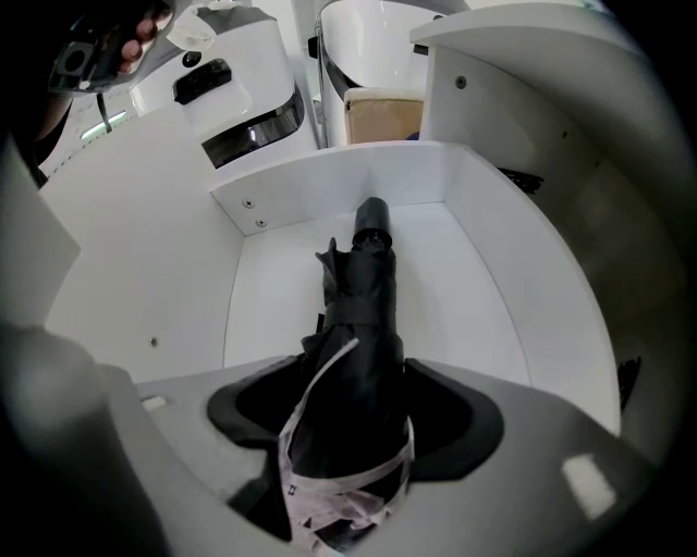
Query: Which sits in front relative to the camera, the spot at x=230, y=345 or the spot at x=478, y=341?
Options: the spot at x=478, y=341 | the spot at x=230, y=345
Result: the spot at x=478, y=341
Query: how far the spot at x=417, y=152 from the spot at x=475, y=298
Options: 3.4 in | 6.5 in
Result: 6.5 in
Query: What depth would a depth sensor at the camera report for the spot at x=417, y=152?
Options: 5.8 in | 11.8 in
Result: 5.8 in
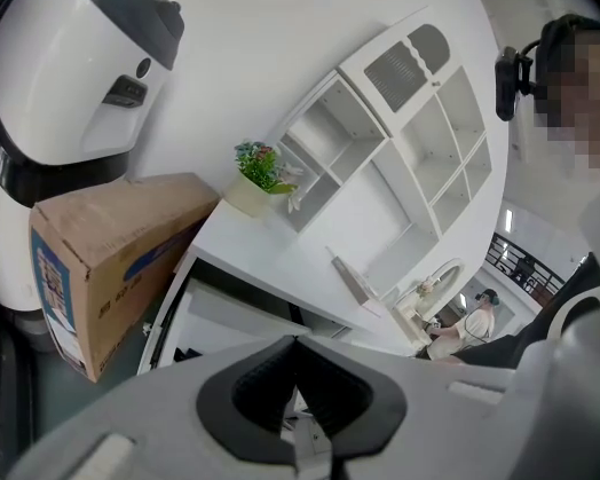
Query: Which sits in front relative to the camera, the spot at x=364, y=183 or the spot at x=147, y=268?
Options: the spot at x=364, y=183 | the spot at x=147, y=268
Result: the spot at x=147, y=268
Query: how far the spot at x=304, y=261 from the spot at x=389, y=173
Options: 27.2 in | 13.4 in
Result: 27.2 in
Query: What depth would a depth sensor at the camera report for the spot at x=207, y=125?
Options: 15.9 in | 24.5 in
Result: 24.5 in
